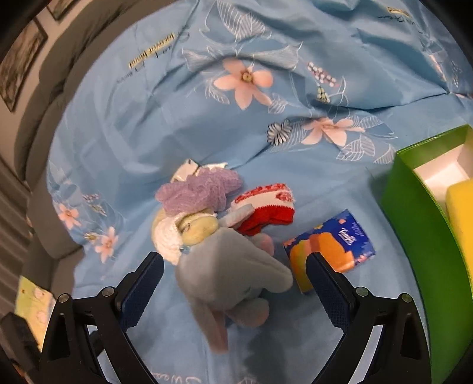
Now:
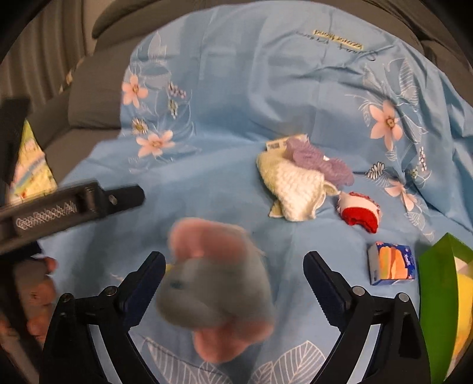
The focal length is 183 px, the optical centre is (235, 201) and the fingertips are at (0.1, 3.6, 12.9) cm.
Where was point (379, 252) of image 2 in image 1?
[290, 257]
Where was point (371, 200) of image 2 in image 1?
[264, 189]
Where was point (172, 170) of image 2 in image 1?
[121, 262]
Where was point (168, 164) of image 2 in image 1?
[117, 259]
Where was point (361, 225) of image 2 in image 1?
[270, 223]
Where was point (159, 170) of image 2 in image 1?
[114, 268]
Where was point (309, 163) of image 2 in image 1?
[171, 209]
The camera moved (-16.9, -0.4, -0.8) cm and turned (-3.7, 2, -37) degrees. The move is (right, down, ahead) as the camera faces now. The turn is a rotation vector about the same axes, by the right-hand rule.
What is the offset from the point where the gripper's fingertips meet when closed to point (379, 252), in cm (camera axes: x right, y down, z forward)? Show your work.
Match in image 1: (290, 257)
Lens distortion: too large to triangulate
Estimated depth ≈ 16.5 cm
Right of the camera ≈ 17.7 cm
Down from the camera ≈ 6.2 cm
From the fingertips = (right, down, depth) − fingertips = (17.7, 6.2, 16.5) − (0.1, 3.6, 12.9) = (17.6, 2.6, 3.6) cm
Between the fingers? no
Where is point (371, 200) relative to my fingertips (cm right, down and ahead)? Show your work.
Match in image 1: (264, 189)
Lens distortion: too large to triangulate
Estimated depth ≈ 21.6 cm
Right of the camera ≈ 20.2 cm
Down from the camera ≈ -0.2 cm
From the fingertips = (right, down, depth) − fingertips = (20.2, -0.2, 21.6) − (0.1, 3.6, 12.9) = (20.1, -3.8, 8.7) cm
Between the fingers? no
